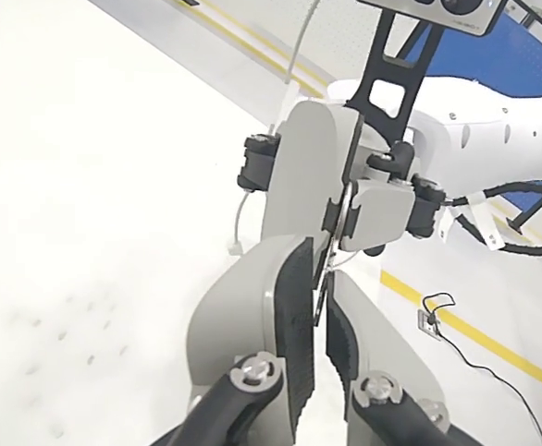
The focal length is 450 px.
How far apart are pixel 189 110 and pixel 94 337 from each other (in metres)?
0.382

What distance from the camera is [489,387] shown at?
175.2cm

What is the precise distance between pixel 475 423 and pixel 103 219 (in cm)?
164.5

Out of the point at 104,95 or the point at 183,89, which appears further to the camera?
the point at 183,89

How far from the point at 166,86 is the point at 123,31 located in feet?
0.390

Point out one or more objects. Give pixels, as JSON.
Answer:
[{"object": "thin silver key", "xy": [324, 271]}]

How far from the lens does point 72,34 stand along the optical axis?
60.0 cm

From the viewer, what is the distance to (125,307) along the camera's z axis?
34.8 cm

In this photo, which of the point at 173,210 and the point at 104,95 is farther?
the point at 104,95

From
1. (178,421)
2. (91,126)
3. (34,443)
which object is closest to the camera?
(34,443)

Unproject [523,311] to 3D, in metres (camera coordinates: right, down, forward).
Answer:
(1.476, 0.509, 2.393)

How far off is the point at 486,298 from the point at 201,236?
2269 mm

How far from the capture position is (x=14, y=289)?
1.028ft

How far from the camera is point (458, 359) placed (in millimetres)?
1804

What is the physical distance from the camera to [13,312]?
300mm

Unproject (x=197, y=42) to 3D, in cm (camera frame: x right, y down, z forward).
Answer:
(-43.0, -107.3, 282.8)

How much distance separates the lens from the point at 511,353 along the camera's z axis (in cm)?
202.4

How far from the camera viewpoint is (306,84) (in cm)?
330.0
